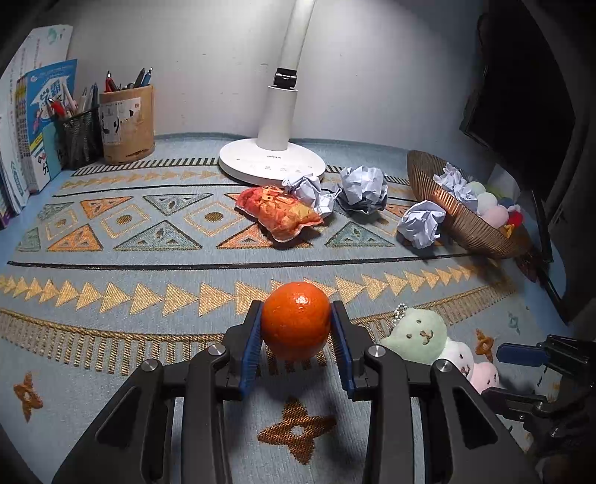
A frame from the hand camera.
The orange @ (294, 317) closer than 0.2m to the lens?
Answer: yes
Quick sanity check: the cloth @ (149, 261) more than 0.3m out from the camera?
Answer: no
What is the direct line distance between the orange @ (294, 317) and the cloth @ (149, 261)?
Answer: ~0.139m
